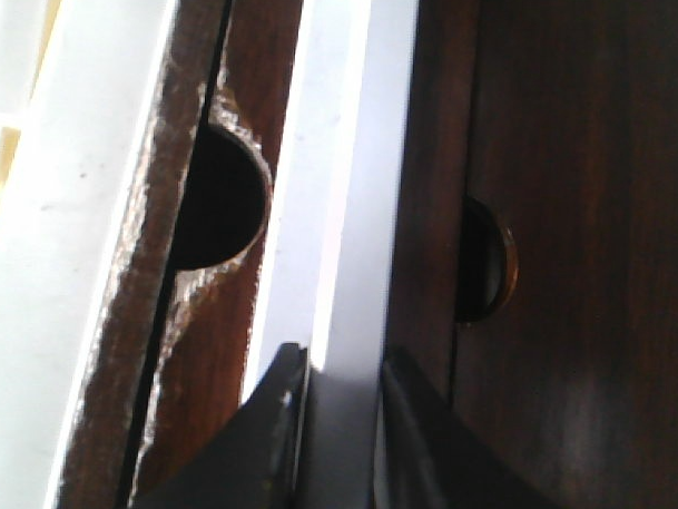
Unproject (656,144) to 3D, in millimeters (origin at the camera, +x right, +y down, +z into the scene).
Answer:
(119, -41, 205)

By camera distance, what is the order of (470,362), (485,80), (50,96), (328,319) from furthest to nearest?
(485,80) → (470,362) → (50,96) → (328,319)

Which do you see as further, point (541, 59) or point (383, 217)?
point (541, 59)

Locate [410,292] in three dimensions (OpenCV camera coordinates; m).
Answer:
(0.021, 0.011, 0.159)

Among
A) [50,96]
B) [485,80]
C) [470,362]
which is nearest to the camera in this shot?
[50,96]

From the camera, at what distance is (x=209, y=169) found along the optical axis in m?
0.149

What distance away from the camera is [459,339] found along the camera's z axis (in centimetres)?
16.4

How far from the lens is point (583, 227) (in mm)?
186

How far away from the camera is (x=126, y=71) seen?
15.0 centimetres

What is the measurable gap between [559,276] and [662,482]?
7.4 centimetres

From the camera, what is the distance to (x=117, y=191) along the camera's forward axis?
14.4 centimetres

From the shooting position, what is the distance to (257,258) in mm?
147

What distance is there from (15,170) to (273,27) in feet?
0.259

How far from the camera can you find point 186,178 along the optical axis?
0.145 metres

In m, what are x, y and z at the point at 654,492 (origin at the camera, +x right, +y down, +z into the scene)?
(0.101, 0.076, 0.179)

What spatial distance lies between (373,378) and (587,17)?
175 millimetres

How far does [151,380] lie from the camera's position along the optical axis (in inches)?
5.25

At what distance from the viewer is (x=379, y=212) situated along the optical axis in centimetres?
10.5

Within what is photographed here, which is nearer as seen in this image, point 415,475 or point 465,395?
point 415,475

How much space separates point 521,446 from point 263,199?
4.09 inches

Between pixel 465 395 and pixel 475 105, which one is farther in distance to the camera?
pixel 475 105

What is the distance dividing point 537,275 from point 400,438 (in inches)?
4.27

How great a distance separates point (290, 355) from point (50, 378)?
0.066 meters
